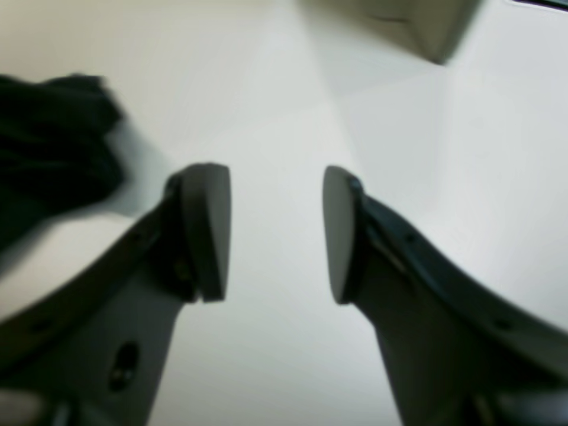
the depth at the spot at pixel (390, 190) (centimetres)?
28.3 cm

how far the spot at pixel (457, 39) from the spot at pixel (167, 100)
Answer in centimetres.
34.6 cm

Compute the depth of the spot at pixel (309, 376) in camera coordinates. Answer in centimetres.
19.2 cm

